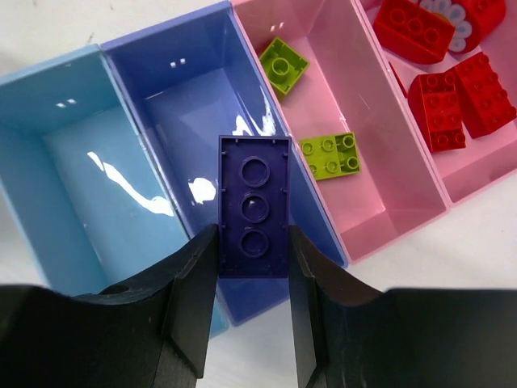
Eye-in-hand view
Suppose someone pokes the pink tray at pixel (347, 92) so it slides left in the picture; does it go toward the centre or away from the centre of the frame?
toward the centre

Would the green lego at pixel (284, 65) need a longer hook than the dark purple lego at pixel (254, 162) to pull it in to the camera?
yes

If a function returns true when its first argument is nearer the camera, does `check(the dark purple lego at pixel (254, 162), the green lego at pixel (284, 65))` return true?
yes

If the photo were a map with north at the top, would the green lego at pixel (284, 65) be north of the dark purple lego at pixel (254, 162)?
yes

